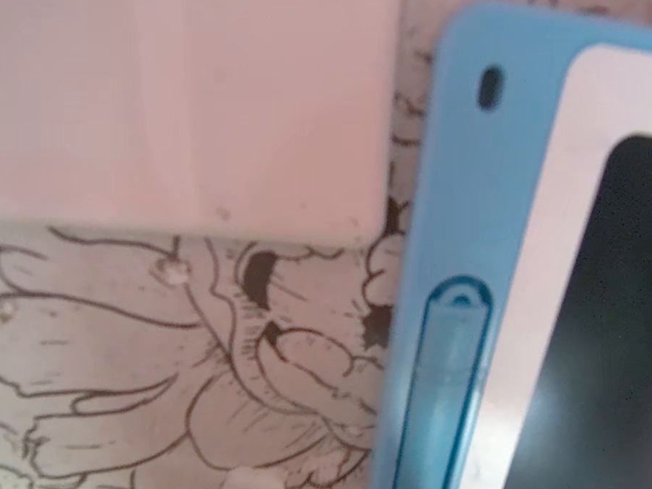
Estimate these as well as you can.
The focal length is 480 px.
Find the depth of the spot at (497, 447). Measure in cm. Leave out the unit.

7.8

How far does the camera sit from the spot at (471, 256)? Measure in cm. Leave out the unit.

6.7

distance camera the spot at (403, 371)
Measure in cm. Leave out the unit.

7.4

Camera-to-spot at (622, 390) range? Measure in cm. Leave out the unit.

7.4

Depth of the spot at (594, 448) from the viewer? Measure in cm. Leave out the unit.

7.8

